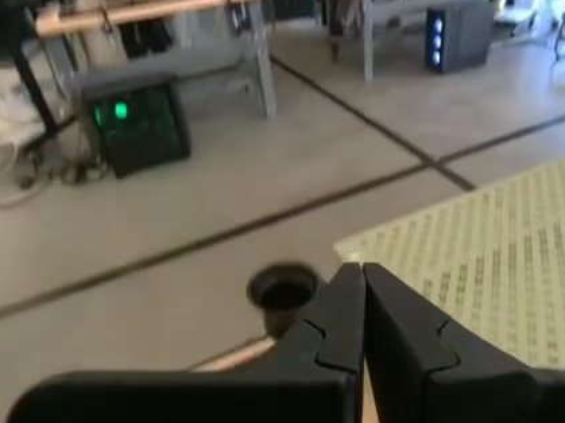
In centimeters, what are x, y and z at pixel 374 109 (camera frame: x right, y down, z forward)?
(60.4, -66.8, 281.8)

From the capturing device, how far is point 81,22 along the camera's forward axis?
222.4cm

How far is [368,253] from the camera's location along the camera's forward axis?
0.359 meters

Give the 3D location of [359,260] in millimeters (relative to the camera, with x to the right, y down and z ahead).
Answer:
(63, 40, 353)

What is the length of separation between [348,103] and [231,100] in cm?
87.6

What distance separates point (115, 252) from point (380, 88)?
2130 millimetres

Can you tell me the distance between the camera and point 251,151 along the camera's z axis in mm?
2563

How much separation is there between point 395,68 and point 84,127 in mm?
2303

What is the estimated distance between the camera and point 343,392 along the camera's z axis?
0.037m

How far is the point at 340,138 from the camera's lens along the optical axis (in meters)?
2.554

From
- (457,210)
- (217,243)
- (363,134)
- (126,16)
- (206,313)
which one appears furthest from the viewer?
(363,134)

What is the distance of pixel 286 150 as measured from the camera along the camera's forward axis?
8.285 feet

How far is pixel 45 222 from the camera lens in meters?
2.214

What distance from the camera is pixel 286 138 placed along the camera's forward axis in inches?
103.94

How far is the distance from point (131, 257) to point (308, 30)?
3.580 m

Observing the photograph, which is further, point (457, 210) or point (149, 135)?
point (149, 135)

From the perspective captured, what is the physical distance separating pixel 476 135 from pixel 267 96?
1333mm

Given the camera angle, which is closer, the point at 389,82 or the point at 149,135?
the point at 149,135

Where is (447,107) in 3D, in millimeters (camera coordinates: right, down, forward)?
(1063, -676, 2727)

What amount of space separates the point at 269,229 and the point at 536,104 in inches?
76.72

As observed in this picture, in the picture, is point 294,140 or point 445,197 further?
point 294,140

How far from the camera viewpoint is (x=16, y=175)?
2.649 m

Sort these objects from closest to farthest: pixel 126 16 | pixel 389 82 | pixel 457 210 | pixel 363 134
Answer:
pixel 457 210 < pixel 126 16 < pixel 363 134 < pixel 389 82
